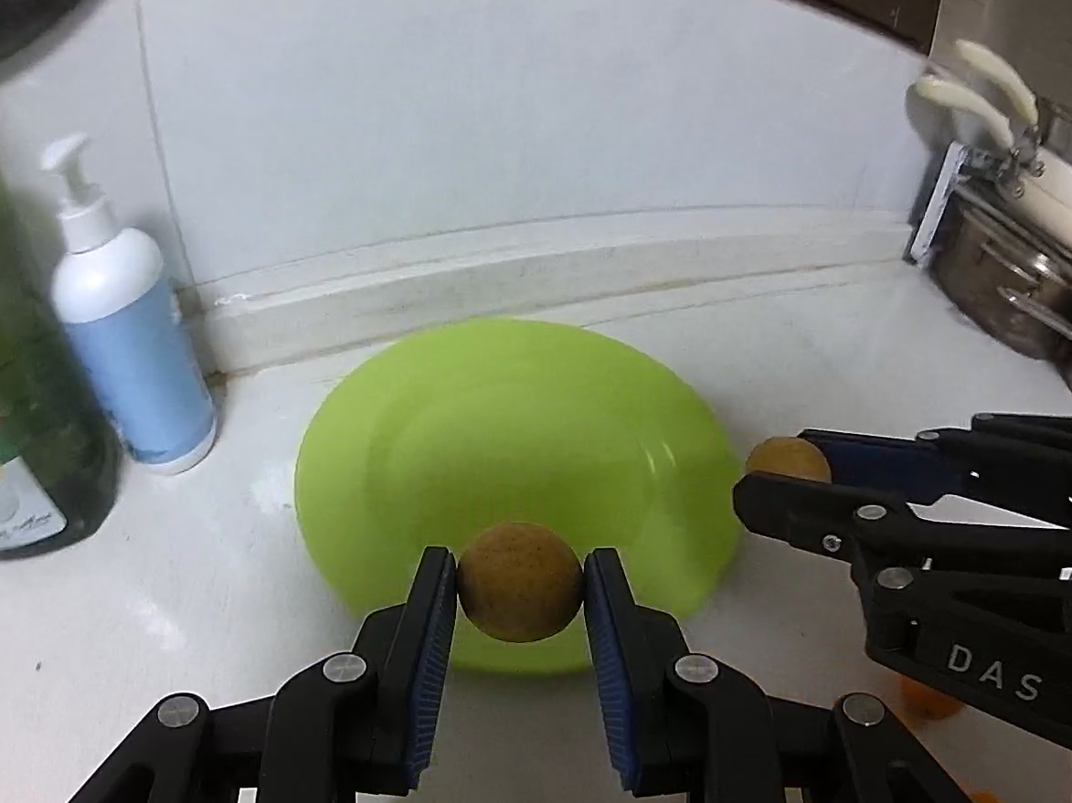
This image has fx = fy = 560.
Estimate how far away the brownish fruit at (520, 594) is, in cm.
11.9
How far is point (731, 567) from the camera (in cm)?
25.3
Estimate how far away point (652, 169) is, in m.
0.370
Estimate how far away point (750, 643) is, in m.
0.225
